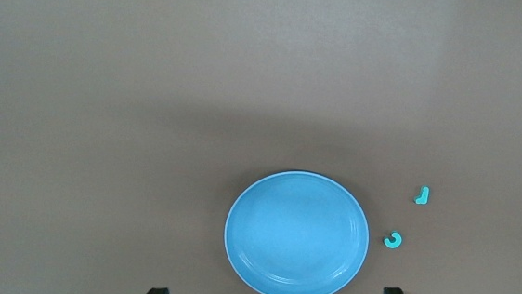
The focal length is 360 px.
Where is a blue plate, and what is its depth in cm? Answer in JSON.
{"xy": [295, 227], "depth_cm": 51.1}
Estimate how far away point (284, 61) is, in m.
0.457
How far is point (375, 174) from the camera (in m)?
0.494
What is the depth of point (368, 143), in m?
0.483
